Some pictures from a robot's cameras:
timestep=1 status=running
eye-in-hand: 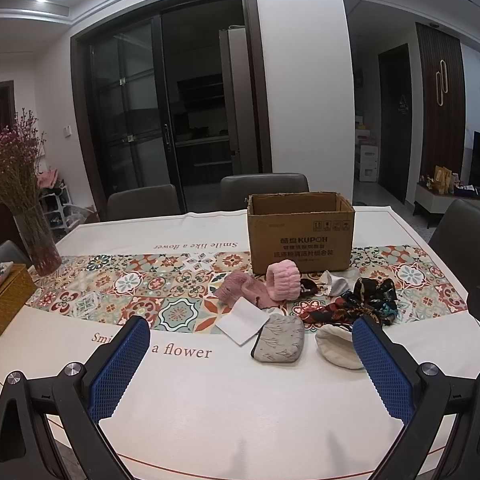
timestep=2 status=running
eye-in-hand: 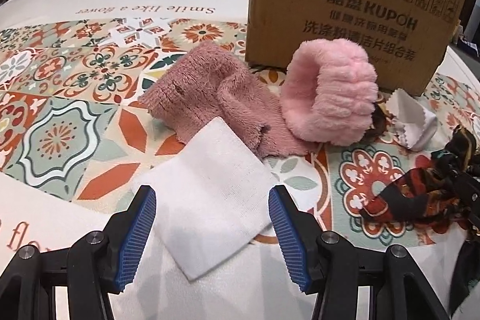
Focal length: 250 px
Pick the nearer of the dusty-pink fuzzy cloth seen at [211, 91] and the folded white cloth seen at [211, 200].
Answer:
folded white cloth
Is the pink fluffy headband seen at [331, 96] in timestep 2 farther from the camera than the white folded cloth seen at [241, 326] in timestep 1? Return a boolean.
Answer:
false
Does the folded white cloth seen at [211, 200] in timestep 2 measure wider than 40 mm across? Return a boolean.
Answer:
true
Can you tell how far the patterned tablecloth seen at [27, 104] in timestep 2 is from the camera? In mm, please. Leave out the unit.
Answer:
220
